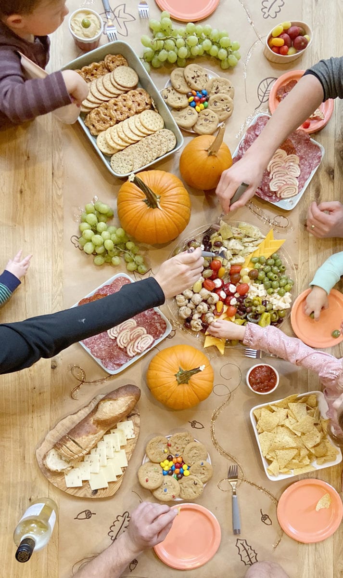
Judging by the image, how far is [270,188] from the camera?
203 centimetres

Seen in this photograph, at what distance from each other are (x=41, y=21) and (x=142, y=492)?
173 cm

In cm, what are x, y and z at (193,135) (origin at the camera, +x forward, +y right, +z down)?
(208, 9, -65)

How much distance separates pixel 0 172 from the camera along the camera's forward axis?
2.03 meters

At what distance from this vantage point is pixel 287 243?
82.5 inches

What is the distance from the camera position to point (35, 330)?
163 cm

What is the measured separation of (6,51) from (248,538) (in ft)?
6.66

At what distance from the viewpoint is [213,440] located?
78.6 inches

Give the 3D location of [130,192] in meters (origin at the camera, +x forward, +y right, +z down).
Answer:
(1.87, -0.15, -0.36)

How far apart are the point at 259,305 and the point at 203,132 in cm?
74

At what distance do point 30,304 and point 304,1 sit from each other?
1768 millimetres

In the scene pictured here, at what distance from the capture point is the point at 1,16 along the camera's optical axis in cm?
161

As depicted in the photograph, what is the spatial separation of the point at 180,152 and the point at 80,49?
60 centimetres

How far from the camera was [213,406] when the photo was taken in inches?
79.2

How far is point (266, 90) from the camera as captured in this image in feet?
6.97

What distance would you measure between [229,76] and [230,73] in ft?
0.05

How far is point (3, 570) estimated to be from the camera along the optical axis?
1.90 metres

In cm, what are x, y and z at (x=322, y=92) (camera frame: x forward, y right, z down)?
(182, 55, -72)
